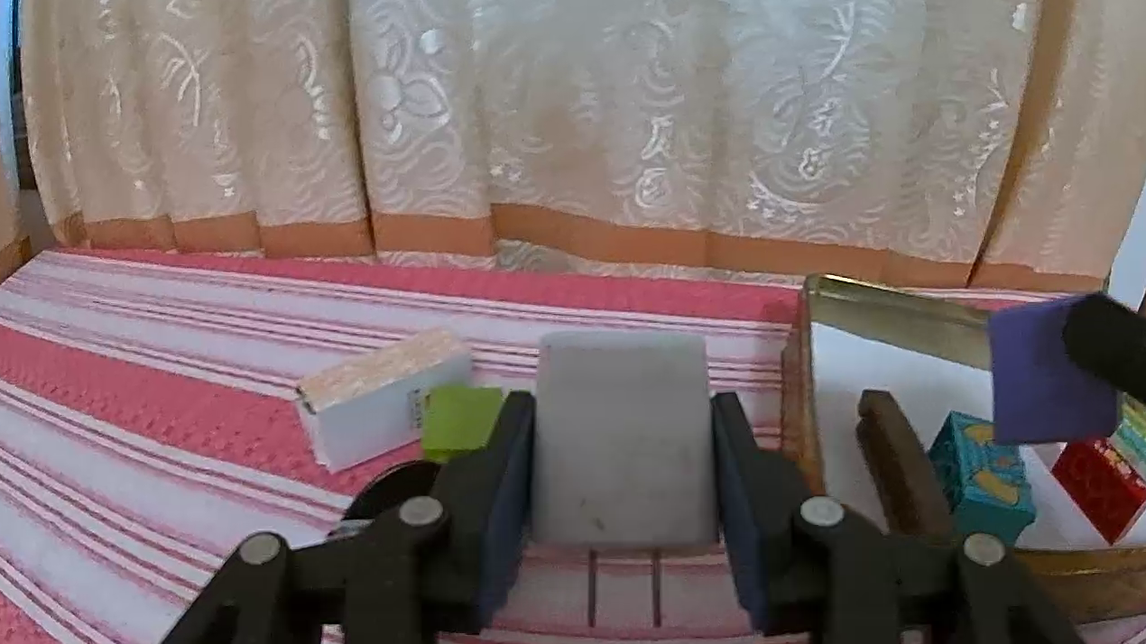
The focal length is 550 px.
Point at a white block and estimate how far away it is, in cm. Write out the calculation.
Position in the image: (625, 427)
Opposite edges: (535, 440), (711, 440)
Size in pixels = 711 − 535 = 176 px
True size ≈ 3.5 cm
Depth = focal length × true size ÷ size in pixels = 550 × 3.5 ÷ 176 = 10.9 cm
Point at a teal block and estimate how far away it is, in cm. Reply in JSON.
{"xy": [981, 476], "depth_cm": 18.5}
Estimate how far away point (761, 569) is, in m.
0.071
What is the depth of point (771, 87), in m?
0.357
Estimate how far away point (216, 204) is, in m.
0.344
